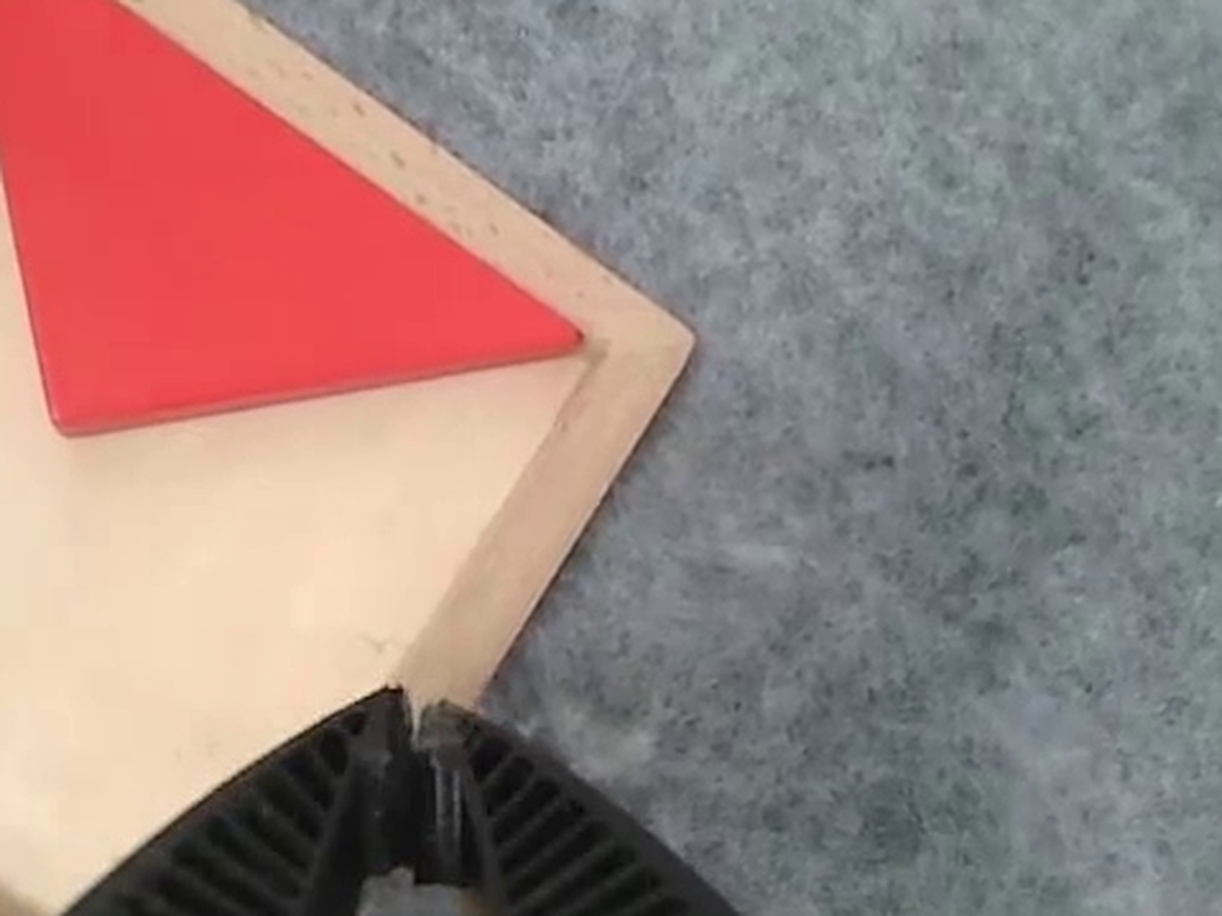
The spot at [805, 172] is 0 cm above the work surface.
